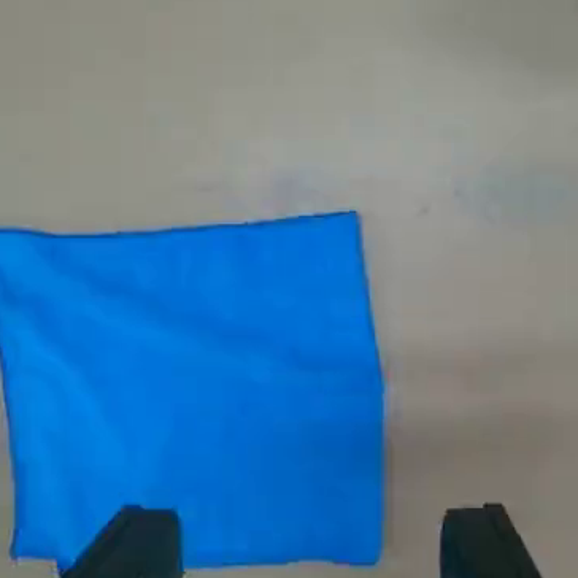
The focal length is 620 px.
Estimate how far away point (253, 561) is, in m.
0.629
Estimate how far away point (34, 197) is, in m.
0.602
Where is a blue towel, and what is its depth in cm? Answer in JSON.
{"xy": [192, 372], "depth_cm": 60.7}
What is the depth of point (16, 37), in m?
0.583
